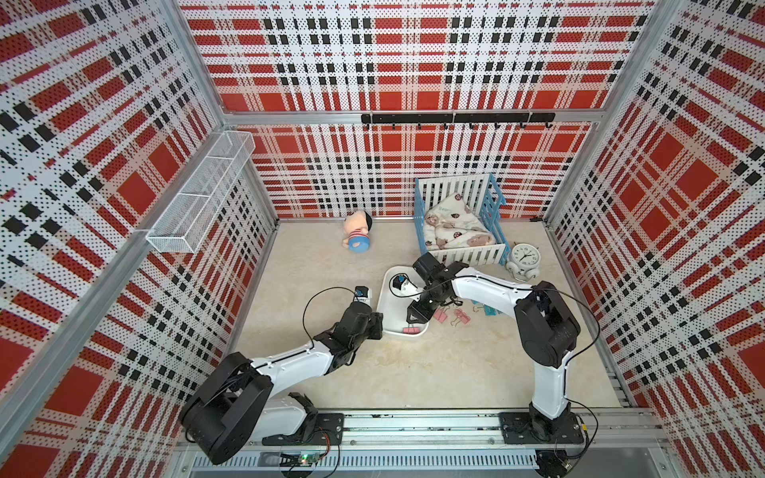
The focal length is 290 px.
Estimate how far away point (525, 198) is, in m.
1.209
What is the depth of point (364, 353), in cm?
88.3
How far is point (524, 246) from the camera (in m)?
1.079
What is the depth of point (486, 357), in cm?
86.4
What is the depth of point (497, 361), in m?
0.861
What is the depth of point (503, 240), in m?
1.047
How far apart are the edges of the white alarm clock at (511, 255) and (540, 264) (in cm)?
10.0
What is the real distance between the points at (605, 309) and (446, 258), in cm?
53.8
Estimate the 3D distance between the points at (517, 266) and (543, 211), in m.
0.374
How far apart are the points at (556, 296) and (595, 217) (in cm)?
63.1
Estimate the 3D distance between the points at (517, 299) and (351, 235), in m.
0.700
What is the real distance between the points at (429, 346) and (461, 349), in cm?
9.8
